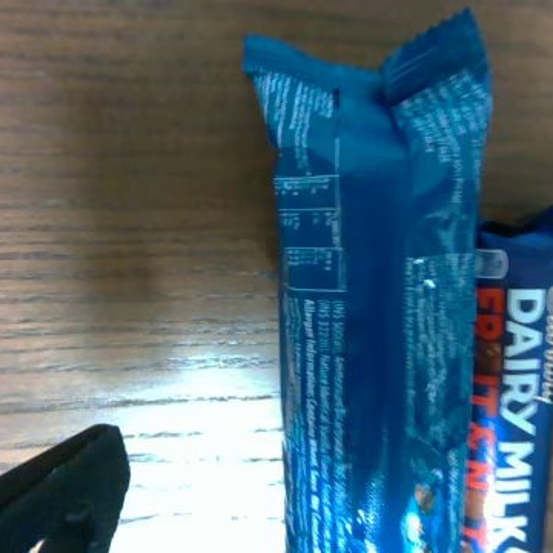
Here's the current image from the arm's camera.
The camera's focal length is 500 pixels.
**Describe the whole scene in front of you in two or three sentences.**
A long, shiny blue wrapped packet lies on a brown wood-grain surface, with its back covered in small white print. Beside it on the right, partly cut off by the edge of the view, is another wrapper with large white letters reading "DAIRY MILK". A dark gripper finger shows at the lower left, near a bright patch of reflected light.

**How far must I push the gripper forward so the fingertips line up with the long blue bar at (370, 307)? (Unit: millimeters)**
16 millimetres

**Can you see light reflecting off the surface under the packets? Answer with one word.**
Yes

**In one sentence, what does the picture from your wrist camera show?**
It shows a blue wrapped packet lying beside a Dairy Milk wrapper on a brown wood-grain surface, with part of a dark gripper at the lower left.

